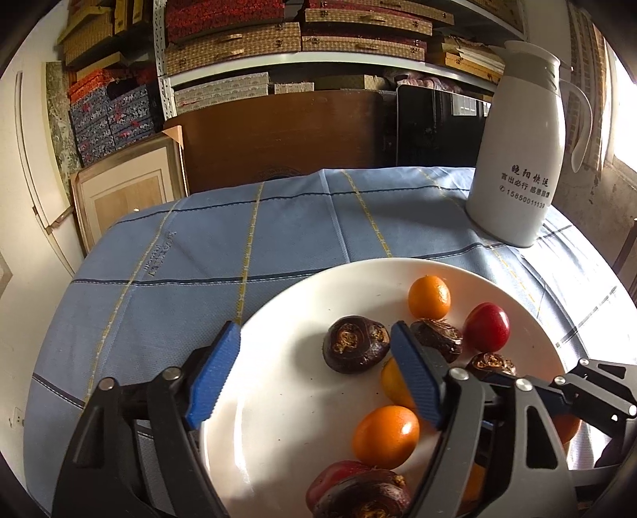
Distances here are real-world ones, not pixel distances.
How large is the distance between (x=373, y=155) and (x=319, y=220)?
779 mm

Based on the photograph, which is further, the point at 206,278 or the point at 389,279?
the point at 206,278

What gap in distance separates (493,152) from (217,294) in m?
0.379

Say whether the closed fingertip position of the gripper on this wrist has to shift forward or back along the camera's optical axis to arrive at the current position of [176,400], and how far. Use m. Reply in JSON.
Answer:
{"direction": "back", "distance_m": 0.073}

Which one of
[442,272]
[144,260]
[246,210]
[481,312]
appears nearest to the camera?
[481,312]

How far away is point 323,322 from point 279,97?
2.964 feet

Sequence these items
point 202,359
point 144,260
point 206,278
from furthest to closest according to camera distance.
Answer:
1. point 144,260
2. point 206,278
3. point 202,359

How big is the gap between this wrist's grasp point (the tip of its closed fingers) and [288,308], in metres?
0.048

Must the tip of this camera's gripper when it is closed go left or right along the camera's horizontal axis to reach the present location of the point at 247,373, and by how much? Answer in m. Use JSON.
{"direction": "left", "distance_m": 0.043}

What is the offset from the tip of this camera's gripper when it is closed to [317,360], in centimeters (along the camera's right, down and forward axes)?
(0.1, 3.5, 3.4)

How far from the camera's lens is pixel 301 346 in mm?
169

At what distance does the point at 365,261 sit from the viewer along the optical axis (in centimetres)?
20.2

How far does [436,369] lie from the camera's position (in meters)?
0.075

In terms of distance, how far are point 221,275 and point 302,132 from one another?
804mm

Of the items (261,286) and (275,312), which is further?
(261,286)

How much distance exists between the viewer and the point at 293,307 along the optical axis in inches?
6.91

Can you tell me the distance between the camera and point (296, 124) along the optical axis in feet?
2.745

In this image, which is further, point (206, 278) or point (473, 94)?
point (473, 94)

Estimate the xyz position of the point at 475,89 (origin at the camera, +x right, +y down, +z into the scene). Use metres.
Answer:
(0.832, -0.906, 0.831)

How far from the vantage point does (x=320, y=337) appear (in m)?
0.176

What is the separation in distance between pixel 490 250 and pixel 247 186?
39.6 centimetres

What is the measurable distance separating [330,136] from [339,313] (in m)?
0.879

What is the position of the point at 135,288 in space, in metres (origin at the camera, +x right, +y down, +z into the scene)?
(-0.212, 0.030, 0.231)

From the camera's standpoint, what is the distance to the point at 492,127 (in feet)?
0.749

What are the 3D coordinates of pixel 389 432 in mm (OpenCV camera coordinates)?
(37, 84, 97)

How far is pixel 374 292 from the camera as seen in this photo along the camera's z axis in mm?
198

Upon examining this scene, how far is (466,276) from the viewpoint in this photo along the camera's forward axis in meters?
0.184
